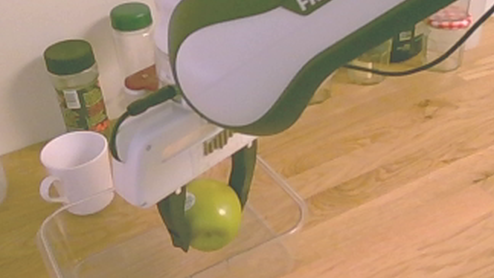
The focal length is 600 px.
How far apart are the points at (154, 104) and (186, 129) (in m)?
0.038
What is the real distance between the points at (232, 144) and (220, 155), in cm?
1.7
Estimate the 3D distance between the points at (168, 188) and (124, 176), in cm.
4.4
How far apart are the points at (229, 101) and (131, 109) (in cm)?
14.5
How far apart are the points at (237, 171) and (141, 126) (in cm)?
16.3
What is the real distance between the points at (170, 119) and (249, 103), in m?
0.158
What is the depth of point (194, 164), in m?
0.541
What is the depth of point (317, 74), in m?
0.336
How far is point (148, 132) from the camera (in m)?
0.481
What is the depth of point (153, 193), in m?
0.515
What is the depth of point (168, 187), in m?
0.528
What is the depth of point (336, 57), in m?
0.327
